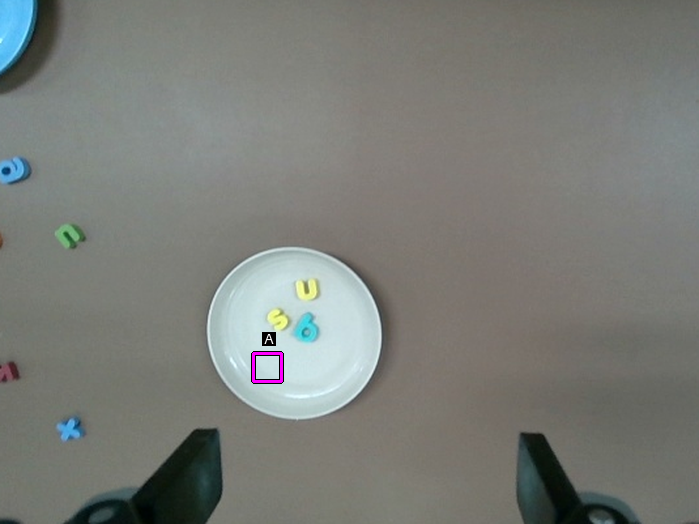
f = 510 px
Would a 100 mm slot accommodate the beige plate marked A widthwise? No.
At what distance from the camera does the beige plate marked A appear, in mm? 597 mm.
